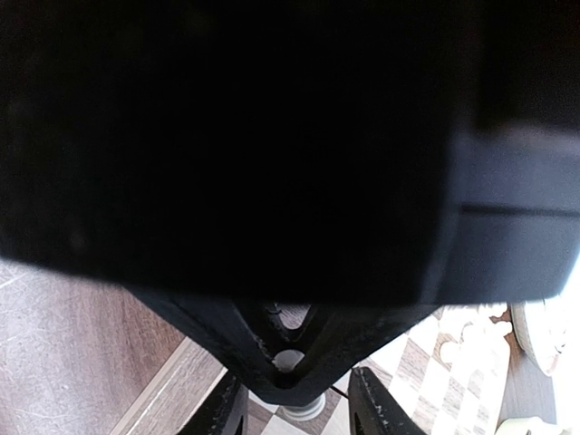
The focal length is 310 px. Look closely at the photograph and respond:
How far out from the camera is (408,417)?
0.06 metres

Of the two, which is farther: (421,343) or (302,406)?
(421,343)

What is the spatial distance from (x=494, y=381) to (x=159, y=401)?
292 mm

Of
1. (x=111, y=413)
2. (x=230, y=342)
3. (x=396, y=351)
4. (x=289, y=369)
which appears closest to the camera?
(x=230, y=342)

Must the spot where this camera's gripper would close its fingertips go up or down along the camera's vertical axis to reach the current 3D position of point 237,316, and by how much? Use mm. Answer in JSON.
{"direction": "up", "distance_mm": 31}

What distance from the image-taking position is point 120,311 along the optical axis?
130mm

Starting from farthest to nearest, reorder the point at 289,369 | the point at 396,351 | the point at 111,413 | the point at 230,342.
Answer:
1. the point at 396,351
2. the point at 111,413
3. the point at 289,369
4. the point at 230,342

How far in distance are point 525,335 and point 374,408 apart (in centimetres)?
36.3

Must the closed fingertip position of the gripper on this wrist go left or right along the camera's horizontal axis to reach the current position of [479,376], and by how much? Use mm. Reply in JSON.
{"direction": "right", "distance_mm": 164}

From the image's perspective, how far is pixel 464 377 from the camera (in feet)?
0.67

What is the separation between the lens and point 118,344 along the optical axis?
0.404 feet

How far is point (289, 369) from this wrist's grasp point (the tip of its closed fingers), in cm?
1.1

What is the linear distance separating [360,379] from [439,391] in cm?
15.4

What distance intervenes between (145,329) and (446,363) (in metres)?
0.21

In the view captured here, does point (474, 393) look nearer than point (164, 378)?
No

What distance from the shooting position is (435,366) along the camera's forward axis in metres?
0.19

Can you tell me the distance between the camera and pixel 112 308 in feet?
0.42

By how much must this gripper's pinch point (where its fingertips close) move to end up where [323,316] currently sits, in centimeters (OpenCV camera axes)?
(0.7, -2.5, -0.7)

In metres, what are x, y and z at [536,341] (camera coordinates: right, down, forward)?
(0.317, 0.165, 0.292)

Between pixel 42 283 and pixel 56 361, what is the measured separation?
0.04 m

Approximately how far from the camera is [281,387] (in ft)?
0.25

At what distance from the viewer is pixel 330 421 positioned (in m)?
0.14

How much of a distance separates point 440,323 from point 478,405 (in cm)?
9.9

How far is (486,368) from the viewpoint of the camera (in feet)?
0.74

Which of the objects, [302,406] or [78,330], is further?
[78,330]

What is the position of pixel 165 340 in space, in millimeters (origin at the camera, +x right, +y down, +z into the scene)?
(-65, 63, 136)

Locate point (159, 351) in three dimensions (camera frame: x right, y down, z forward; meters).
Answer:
(-0.067, 0.067, 0.132)
